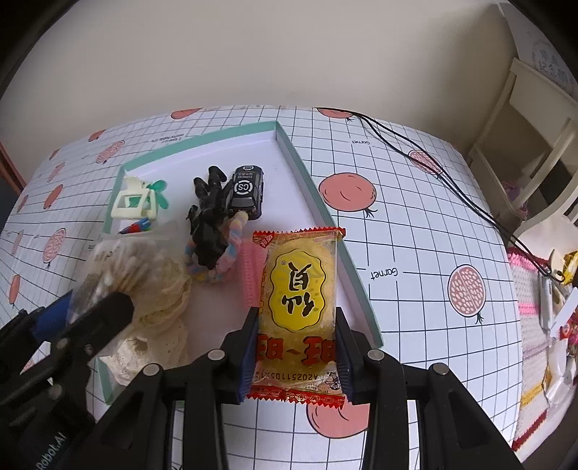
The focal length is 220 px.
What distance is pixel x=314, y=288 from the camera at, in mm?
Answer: 107 mm.
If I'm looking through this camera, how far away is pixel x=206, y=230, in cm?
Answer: 17.5 cm.
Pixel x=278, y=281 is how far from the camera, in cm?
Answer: 11.0 cm.
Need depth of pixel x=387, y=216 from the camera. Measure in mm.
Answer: 231 mm.
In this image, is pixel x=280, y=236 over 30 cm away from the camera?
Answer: Nope.
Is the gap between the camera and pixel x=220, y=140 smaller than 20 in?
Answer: Yep.
